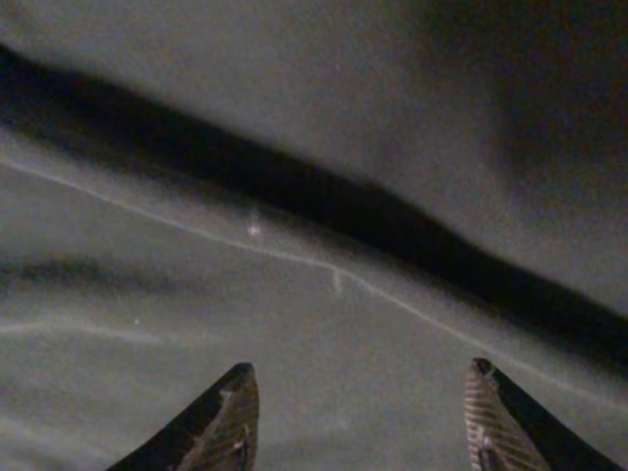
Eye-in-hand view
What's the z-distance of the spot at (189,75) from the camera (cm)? It's about 13.7cm away.
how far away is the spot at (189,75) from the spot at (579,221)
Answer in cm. My estimate is 12.4cm.
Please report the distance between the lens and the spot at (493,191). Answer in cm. 12.8cm from the camera.
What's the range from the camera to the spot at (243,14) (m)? The camera is 0.127m from the spot at (243,14).
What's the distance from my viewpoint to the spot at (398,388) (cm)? Roughly 16.2cm from the viewpoint.
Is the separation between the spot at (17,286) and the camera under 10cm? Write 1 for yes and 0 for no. 0
